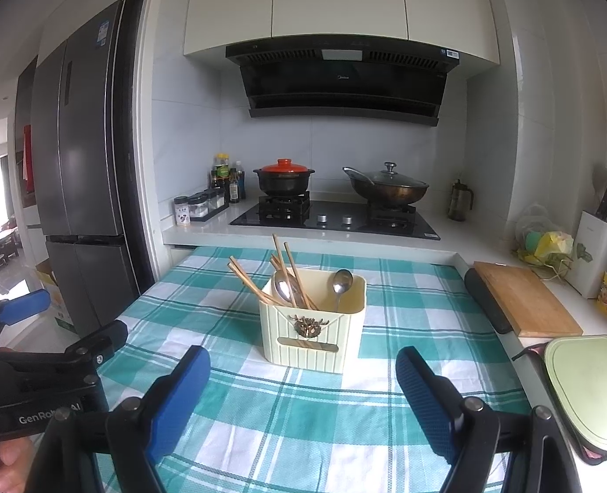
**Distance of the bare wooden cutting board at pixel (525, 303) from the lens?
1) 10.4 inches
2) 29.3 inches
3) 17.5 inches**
3

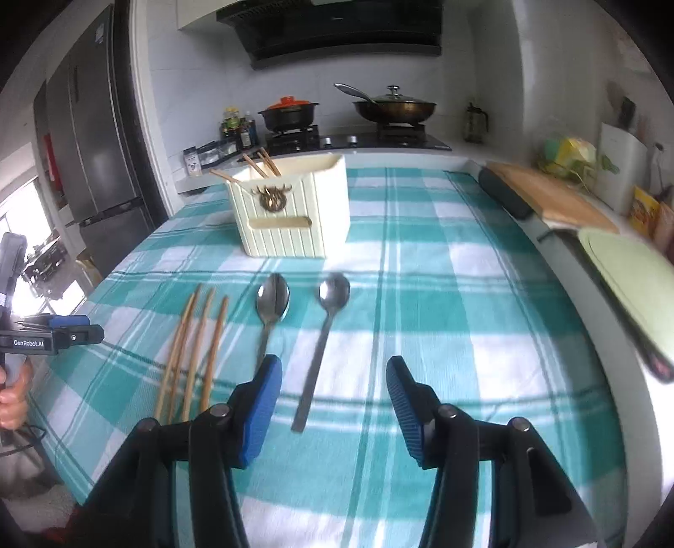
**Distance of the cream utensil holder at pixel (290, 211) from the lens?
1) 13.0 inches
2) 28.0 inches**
1

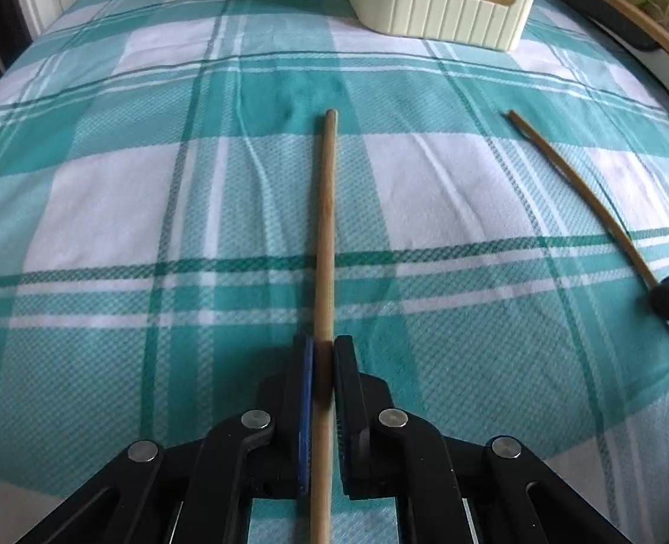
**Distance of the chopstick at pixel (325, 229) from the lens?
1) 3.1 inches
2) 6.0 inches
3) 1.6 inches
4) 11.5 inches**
2

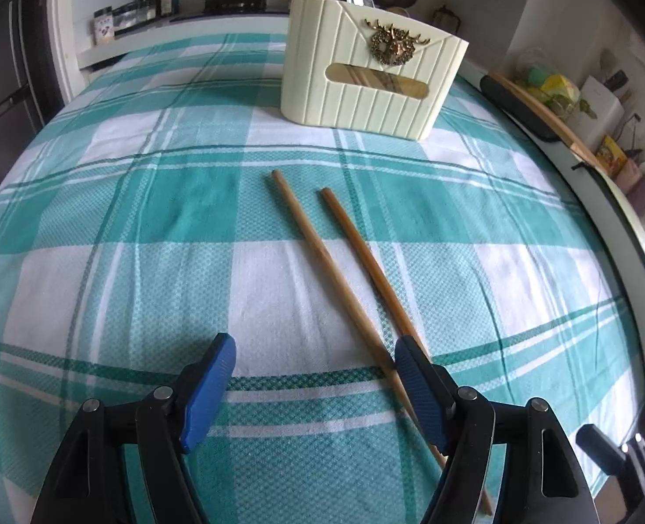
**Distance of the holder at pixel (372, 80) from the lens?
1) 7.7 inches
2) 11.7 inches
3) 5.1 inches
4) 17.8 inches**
1

